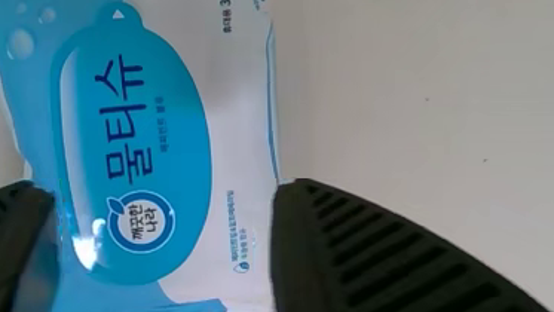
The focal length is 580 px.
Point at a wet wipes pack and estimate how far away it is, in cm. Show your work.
Position in the image: (126, 20)
Opposite edges: (12, 125), (273, 83)
Apparent span = √((273 − 12)² + (125 − 83)²) = 264 px
Actual span ≈ 7.4 cm
Depth = focal length × actual span ÷ apparent span = 580 × 7.4 ÷ 264 = 16.3 cm
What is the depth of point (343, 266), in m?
0.093
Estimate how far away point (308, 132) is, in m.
0.218
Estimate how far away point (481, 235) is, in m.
0.232
